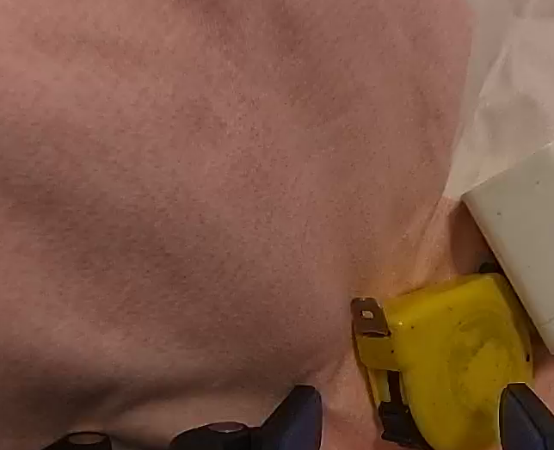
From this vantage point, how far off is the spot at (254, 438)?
0.106 meters.
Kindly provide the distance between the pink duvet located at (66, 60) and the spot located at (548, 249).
0.130 meters.
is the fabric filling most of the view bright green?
No, it's a dusty pink.
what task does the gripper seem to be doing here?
Possibly picking up the tape measure.
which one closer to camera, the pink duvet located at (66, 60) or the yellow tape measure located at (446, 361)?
The pink duvet.
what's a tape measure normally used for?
It's used for measuring lengths and distances.
